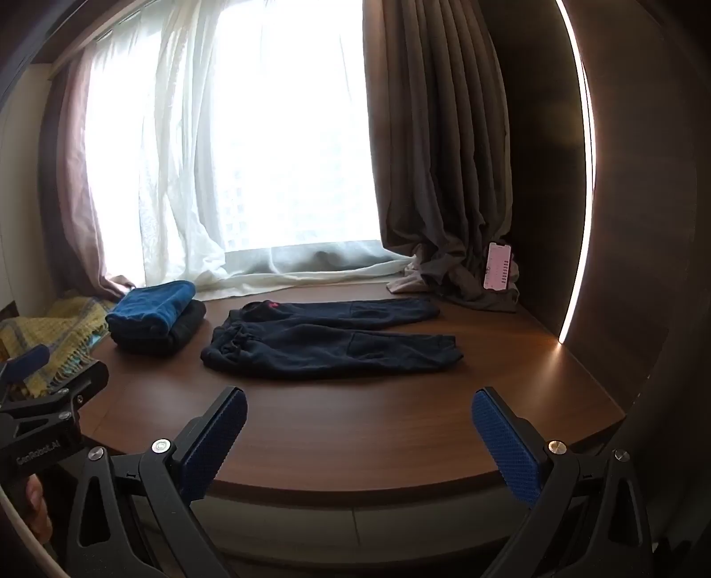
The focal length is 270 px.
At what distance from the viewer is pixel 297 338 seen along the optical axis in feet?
1.75

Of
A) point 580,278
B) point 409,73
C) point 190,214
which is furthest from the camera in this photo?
point 190,214

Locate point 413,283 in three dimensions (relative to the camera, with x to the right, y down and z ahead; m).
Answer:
(0.151, -0.058, 0.746)

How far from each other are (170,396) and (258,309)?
297mm

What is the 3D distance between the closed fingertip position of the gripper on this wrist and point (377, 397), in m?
0.29

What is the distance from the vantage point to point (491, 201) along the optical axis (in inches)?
22.25

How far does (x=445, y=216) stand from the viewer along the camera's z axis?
61.2 centimetres

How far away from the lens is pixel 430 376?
43.9 centimetres

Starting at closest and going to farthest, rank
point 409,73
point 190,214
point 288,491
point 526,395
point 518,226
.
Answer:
point 288,491, point 526,395, point 409,73, point 518,226, point 190,214

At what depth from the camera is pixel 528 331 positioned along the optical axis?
0.54 metres

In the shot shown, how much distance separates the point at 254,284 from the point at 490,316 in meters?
0.69

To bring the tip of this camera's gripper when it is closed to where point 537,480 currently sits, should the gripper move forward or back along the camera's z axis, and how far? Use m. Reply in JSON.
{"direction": "back", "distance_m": 0.075}

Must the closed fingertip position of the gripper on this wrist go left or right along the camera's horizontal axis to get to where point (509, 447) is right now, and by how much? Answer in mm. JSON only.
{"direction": "right", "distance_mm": 50}

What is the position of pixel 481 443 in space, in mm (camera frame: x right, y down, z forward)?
(163, 184, 305)

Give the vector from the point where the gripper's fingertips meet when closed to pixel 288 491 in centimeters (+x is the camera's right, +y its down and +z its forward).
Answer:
(-8.5, 18.2, 12.9)

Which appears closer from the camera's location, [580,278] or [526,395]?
[526,395]

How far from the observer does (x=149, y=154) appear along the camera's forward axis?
55.9 cm

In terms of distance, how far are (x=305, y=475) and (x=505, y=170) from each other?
741 millimetres

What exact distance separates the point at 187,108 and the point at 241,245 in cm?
53.1

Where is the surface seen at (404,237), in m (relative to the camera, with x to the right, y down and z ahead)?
(0.123, -0.183, 0.722)

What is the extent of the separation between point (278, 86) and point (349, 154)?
308mm

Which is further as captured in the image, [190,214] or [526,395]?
[190,214]

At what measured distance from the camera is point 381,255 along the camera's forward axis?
88.8 cm

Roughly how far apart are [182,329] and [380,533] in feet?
1.83

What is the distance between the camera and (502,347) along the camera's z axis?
0.49m

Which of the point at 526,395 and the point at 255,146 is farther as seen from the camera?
the point at 255,146

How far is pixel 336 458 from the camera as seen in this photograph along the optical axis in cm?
30.4
